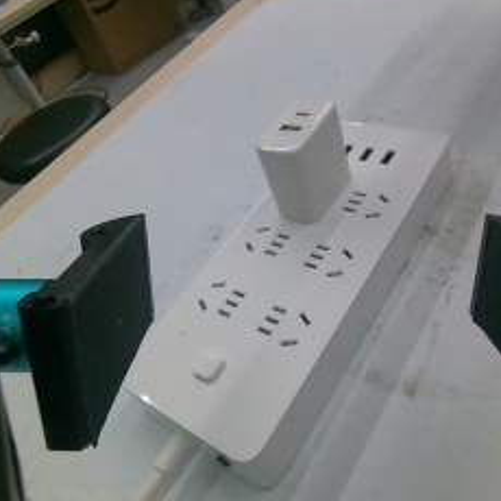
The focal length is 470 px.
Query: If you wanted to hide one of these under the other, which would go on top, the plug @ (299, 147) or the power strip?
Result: The power strip.
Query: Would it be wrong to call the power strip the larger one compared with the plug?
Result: No.
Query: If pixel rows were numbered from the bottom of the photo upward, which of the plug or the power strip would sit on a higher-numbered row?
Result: The plug.
